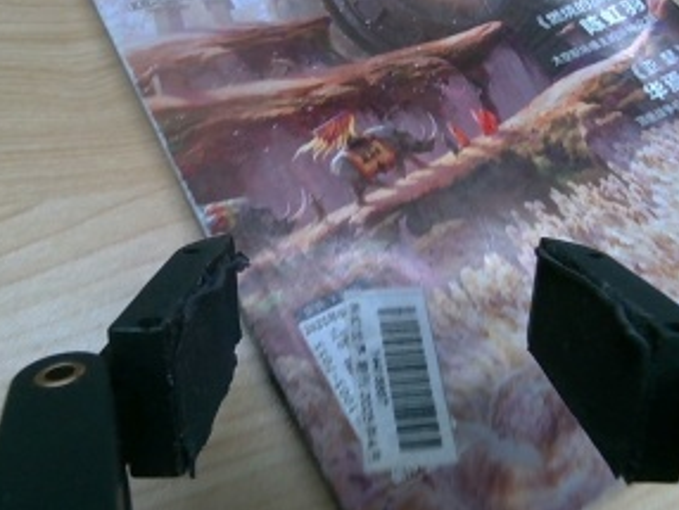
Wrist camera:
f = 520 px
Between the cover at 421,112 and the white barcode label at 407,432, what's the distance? 3.9 inches
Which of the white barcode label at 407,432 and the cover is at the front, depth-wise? the white barcode label
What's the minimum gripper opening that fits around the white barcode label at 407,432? 0.8 inches
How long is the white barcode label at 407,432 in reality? 1.6 inches
